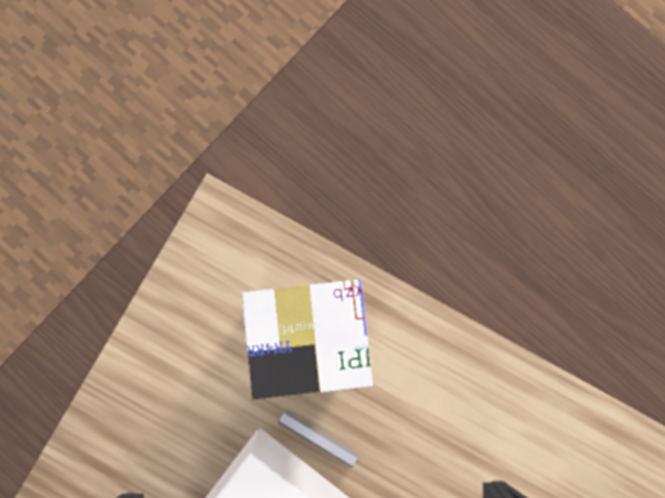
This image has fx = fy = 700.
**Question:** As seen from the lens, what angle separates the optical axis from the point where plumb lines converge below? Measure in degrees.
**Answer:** Around 6°.

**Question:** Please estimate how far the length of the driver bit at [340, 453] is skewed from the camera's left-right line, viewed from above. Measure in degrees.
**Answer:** Around 31°.

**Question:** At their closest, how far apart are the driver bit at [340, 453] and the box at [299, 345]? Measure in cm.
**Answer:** Around 2 centimetres.

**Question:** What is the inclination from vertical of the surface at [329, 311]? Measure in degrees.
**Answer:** Around 90°.

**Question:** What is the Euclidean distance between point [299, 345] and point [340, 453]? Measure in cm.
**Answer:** Around 12 centimetres.

